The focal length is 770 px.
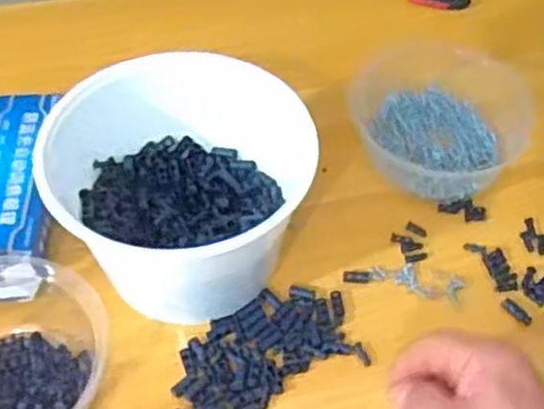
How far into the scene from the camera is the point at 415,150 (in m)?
0.619

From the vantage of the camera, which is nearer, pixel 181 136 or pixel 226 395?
pixel 226 395

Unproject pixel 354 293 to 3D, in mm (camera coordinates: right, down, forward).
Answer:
(59, 63, 542)

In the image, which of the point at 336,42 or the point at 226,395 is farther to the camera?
the point at 336,42

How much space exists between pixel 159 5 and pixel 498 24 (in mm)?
329

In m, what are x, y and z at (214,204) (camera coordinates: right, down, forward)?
(-0.040, 0.001, 0.553)

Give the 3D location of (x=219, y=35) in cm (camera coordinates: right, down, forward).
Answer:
(-5.0, -16.5, 76.8)

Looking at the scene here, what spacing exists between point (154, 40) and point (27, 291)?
30.9 cm

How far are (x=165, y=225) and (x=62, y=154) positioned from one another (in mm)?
80

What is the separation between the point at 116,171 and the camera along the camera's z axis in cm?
54.9

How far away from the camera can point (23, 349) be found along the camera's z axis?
0.509 meters

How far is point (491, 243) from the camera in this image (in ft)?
1.859

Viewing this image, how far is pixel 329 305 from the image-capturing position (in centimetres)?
53.3

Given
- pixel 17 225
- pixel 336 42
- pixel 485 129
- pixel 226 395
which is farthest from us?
pixel 336 42

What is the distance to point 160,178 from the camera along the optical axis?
55.9 centimetres

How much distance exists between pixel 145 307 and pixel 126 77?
0.154 m

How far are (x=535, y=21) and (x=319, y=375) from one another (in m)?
0.428

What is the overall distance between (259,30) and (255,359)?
1.233 feet

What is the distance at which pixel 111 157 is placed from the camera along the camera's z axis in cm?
54.8

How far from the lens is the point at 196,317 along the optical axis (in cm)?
52.7

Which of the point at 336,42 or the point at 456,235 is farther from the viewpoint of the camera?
the point at 336,42

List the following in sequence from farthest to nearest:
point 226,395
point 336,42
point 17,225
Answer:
point 336,42, point 17,225, point 226,395

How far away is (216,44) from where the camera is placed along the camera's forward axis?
30.05 inches
